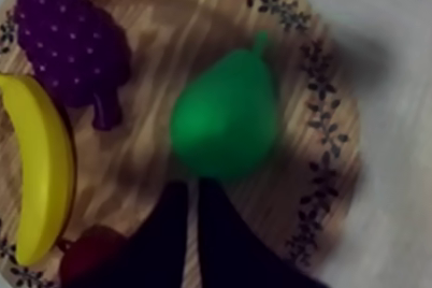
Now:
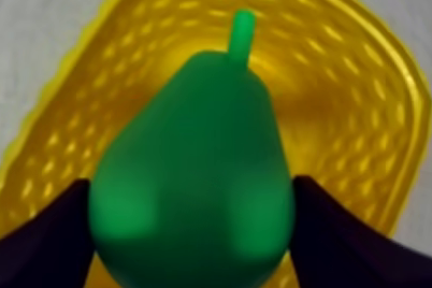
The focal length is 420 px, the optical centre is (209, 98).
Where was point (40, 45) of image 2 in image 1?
out of view
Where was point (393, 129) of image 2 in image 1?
out of view
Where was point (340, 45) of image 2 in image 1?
out of view
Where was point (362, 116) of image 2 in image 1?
out of view
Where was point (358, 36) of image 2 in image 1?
out of view
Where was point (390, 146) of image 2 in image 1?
out of view
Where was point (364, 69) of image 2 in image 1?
out of view
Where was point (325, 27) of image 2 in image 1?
out of view
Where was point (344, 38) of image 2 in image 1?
out of view
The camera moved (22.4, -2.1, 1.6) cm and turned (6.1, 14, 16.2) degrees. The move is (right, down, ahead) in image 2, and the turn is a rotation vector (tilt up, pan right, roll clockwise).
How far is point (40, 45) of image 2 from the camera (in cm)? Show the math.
Same point in image 1: out of view, so can't triangulate
Estimated depth ~ 29.6 cm
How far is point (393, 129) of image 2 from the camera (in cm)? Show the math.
Same point in image 1: out of view, so can't triangulate
Estimated depth ~ 22.6 cm
